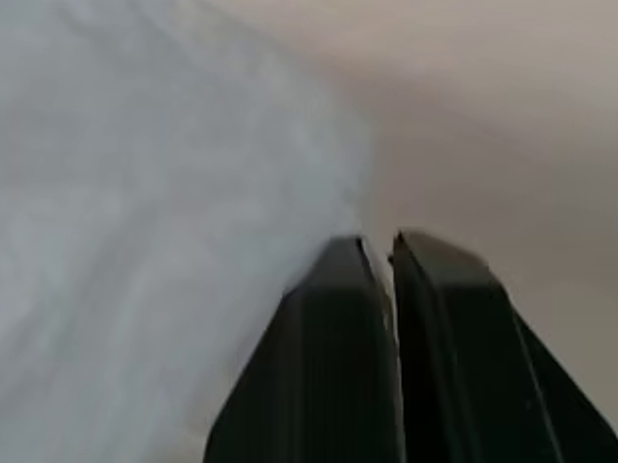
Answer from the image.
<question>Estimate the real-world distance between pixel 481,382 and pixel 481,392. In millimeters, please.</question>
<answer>Roughly 1 mm in a straight line.</answer>
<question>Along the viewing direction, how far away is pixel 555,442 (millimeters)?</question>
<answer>The camera is 63 mm from pixel 555,442.</answer>
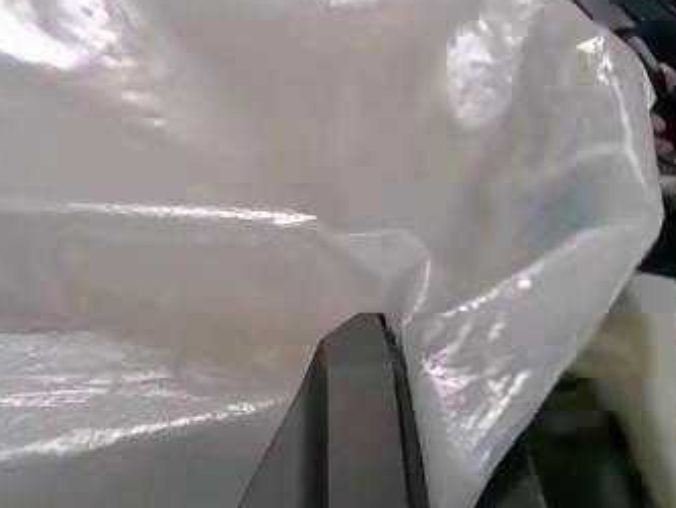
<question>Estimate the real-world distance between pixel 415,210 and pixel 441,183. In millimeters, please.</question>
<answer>Roughly 5 mm in a straight line.</answer>
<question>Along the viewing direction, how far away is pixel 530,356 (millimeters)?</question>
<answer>The camera is 74 mm from pixel 530,356.</answer>
